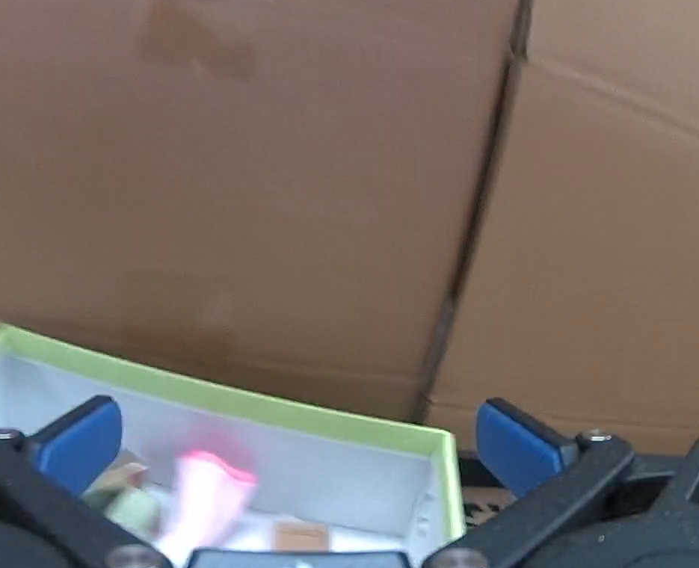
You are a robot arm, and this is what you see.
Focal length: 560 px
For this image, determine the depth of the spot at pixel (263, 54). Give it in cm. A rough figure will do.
27

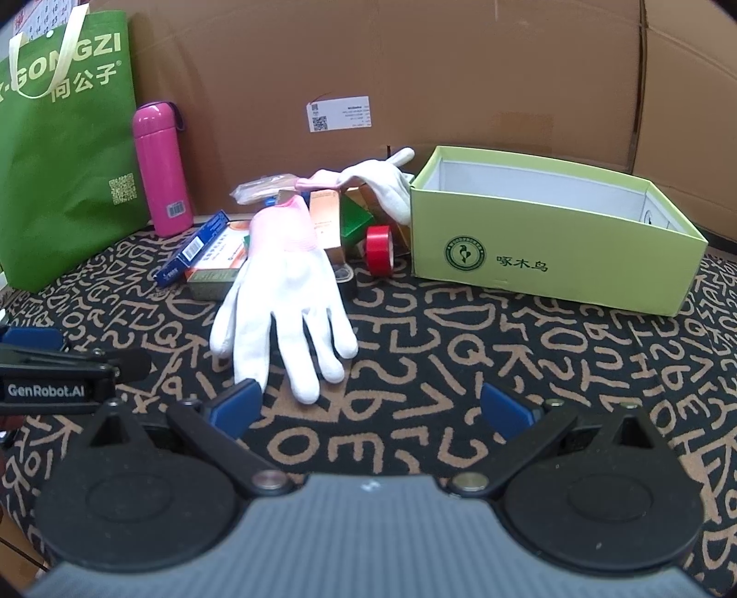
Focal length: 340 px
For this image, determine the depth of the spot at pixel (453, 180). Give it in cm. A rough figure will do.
40

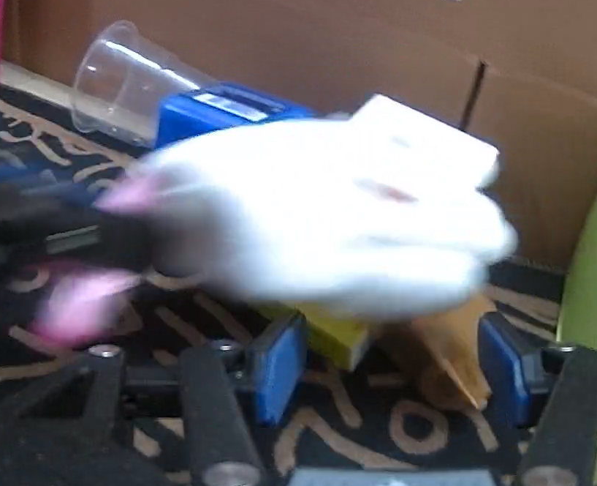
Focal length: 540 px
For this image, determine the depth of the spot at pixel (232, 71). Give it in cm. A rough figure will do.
28

